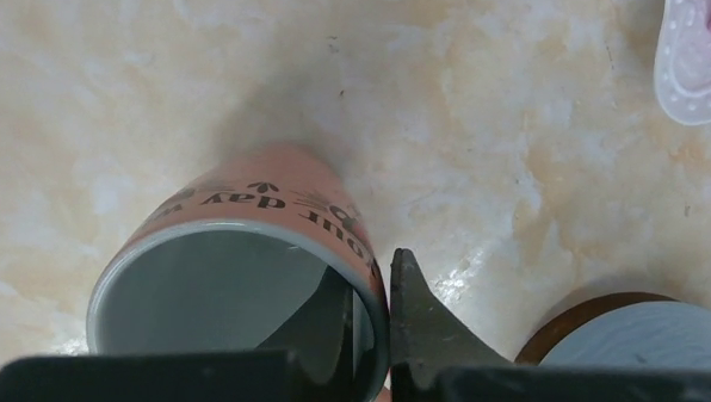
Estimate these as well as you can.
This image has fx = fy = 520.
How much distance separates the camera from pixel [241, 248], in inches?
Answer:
6.2in
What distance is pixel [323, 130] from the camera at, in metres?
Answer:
0.196m
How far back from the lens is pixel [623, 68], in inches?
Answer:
7.6in
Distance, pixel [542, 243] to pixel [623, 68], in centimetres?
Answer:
7.6cm
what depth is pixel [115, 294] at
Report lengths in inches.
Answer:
4.6in
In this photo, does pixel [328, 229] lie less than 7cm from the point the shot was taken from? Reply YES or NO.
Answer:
NO
